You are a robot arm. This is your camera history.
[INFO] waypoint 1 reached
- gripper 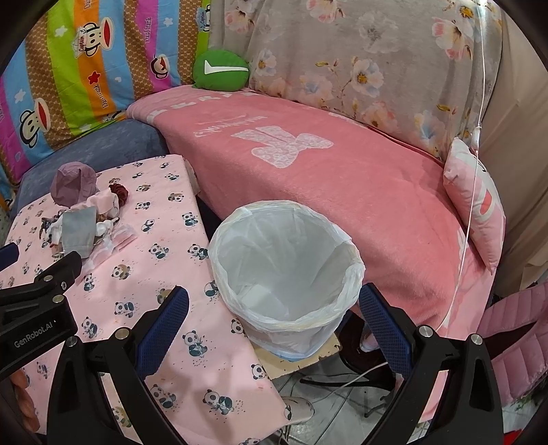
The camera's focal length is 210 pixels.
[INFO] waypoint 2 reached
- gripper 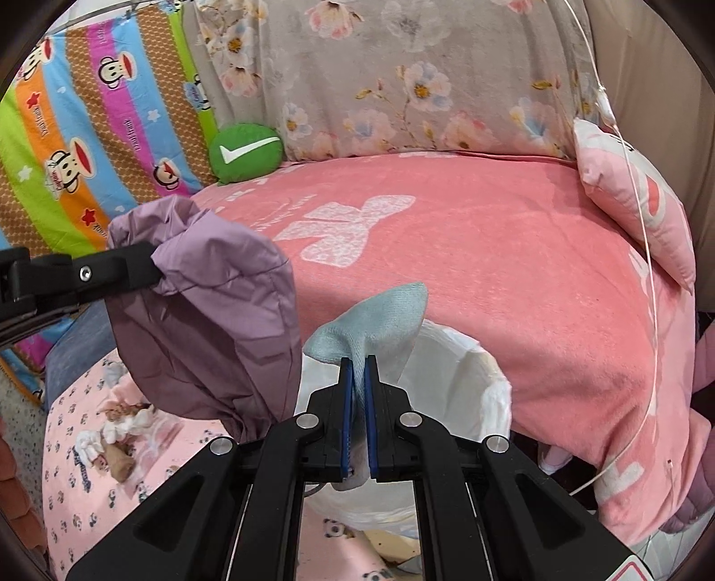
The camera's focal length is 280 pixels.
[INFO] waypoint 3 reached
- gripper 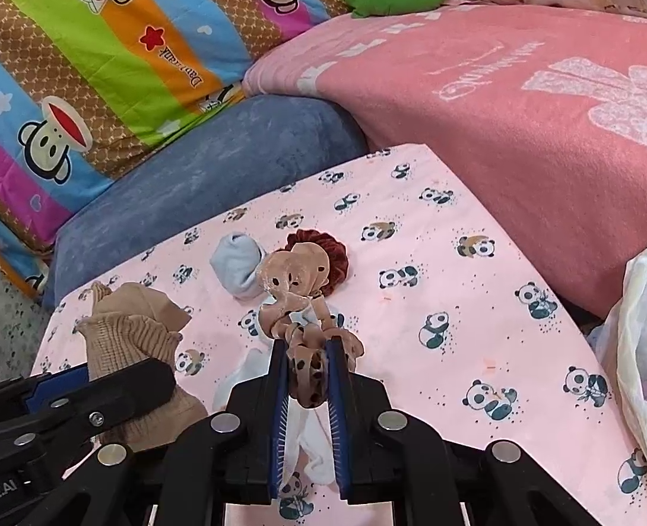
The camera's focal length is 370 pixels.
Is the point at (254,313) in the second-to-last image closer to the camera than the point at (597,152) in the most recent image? Yep.
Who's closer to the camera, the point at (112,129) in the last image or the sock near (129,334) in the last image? sock near (129,334) in the last image
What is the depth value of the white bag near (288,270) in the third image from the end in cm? 51.7
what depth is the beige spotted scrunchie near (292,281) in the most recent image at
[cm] 14.1
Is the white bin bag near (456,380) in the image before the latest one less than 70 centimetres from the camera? Yep.
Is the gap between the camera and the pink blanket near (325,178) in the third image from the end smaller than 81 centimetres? Yep.
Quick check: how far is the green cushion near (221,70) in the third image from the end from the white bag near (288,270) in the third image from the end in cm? 117.4
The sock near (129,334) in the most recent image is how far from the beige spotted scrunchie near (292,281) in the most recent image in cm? 7.1
